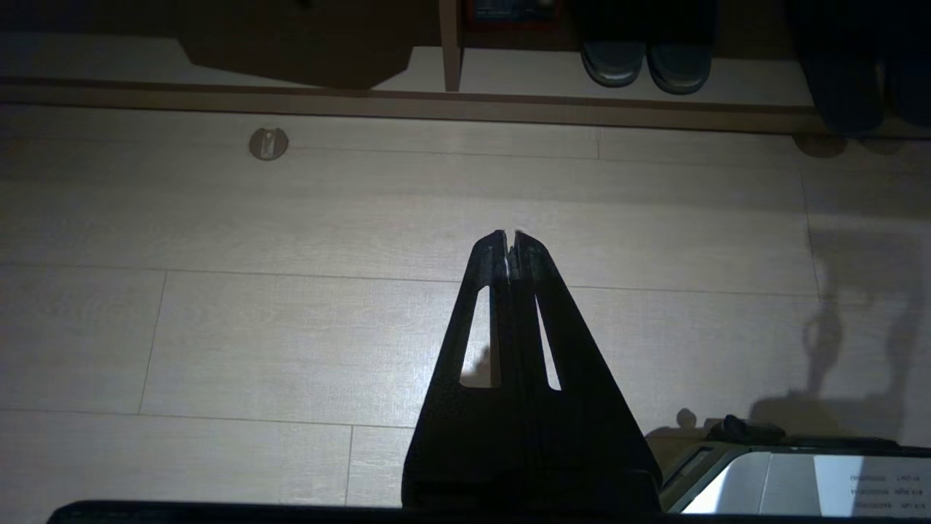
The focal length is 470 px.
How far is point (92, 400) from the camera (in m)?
0.637
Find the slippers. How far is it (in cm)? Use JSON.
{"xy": [865, 88], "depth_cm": 63.4}
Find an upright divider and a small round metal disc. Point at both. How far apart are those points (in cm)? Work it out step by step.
Upright divider: pixel (451, 44), depth ≈ 57.0 cm
Small round metal disc: pixel (268, 143), depth ≈ 71.8 cm
Gap across the image ≈ 29.7 cm
Depth gap = 71.8 - 57.0 = 14.8 cm
Straight-line distance = √(gap across the image² + depth gap²) = √(29.7² + 14.8²) = 33.2 cm
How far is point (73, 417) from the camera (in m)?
0.632
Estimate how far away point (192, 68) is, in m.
0.665
